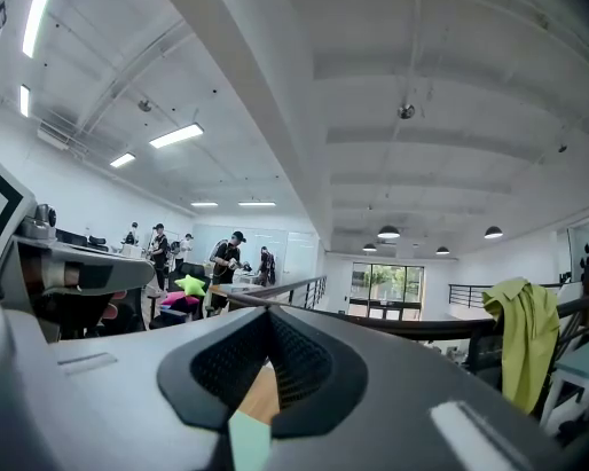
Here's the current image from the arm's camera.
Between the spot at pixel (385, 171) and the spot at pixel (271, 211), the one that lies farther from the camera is the spot at pixel (271, 211).
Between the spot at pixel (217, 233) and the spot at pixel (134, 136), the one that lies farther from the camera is the spot at pixel (217, 233).
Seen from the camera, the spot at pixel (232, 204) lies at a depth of 5.9 metres.
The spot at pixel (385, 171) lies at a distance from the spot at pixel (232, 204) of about 5.0 metres.
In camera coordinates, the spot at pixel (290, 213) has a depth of 5.9 metres.
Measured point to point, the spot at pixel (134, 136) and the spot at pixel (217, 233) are 4.0 metres apart.
